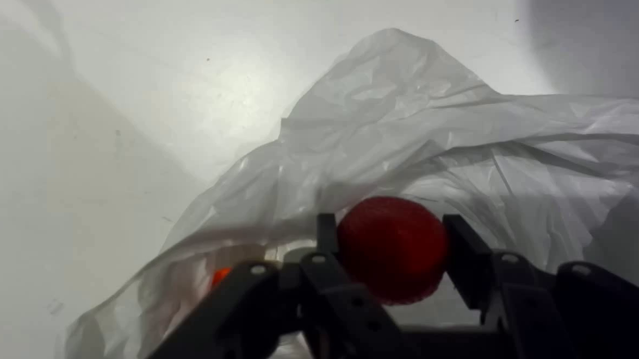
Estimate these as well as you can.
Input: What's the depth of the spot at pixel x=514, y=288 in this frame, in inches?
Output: It's about 4.0 inches away.
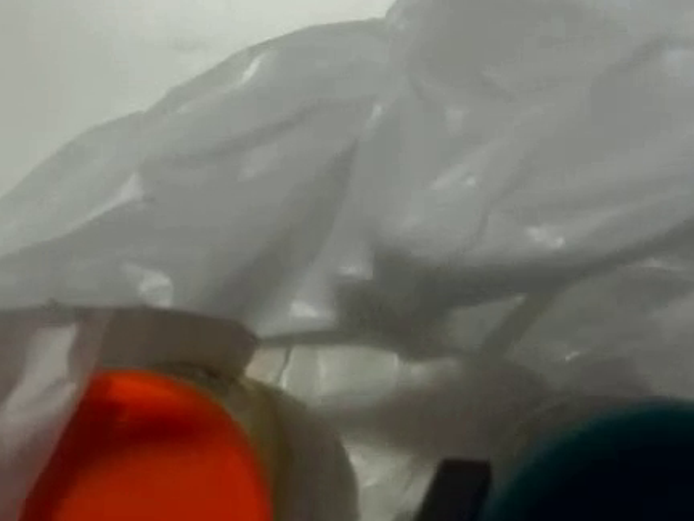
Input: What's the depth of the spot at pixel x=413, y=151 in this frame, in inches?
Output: It's about 6.3 inches away.
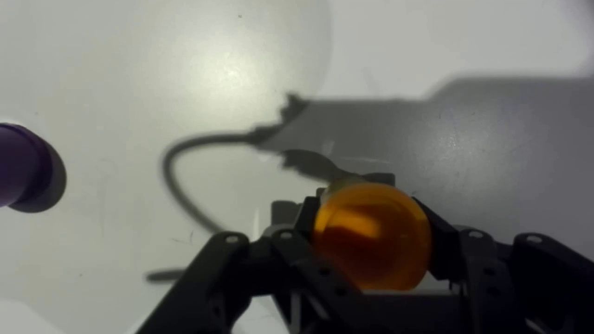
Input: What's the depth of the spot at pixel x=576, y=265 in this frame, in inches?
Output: It's about 4.1 inches away.
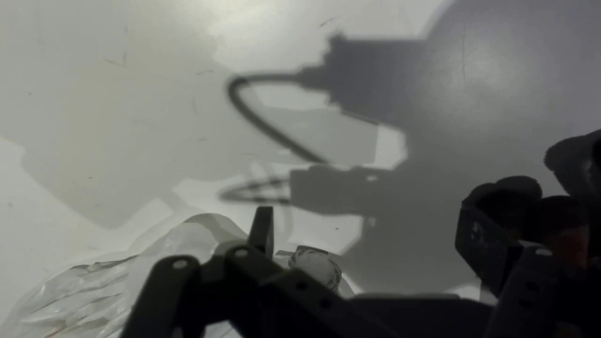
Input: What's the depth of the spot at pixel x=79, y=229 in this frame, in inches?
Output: It's about 10.5 inches away.
